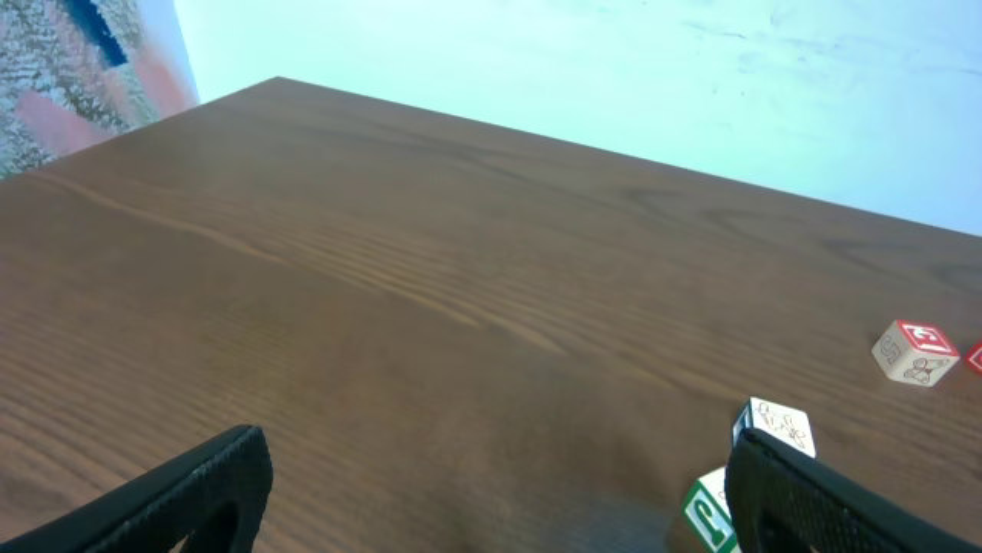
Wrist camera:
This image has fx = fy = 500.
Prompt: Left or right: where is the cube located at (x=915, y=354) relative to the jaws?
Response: Right

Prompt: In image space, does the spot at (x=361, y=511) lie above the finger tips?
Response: No

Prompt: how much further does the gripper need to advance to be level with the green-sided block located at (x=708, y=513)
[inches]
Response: 3.6 inches

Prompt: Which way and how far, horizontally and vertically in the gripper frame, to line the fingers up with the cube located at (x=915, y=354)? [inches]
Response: 10.9 inches to the right / 4.6 inches down

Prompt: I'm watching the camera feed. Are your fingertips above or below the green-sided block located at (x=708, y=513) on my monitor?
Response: Above

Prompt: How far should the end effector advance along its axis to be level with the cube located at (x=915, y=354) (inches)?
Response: 7.9 inches

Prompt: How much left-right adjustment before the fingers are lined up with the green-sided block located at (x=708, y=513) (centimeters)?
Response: 10.2 centimeters to the right

